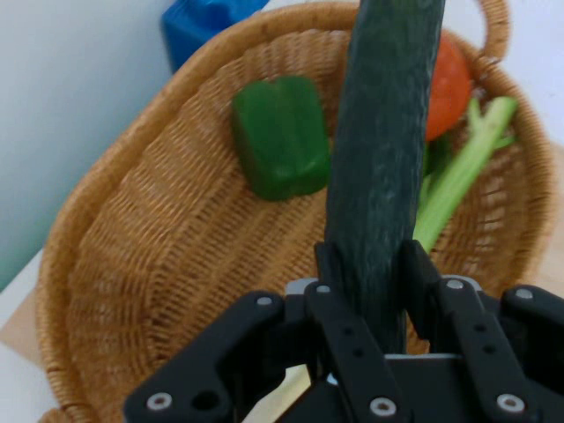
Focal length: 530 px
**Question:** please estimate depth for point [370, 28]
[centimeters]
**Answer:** Around 18.5 cm.

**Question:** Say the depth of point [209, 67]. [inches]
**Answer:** The camera is 15.4 in from point [209, 67].

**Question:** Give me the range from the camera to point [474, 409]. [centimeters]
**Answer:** Roughly 9.8 cm.

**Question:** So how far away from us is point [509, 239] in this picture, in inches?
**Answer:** Close to 14.0 in.

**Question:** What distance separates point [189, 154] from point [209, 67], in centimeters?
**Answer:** Close to 6.6 cm.

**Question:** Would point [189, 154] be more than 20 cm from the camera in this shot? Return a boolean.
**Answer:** true

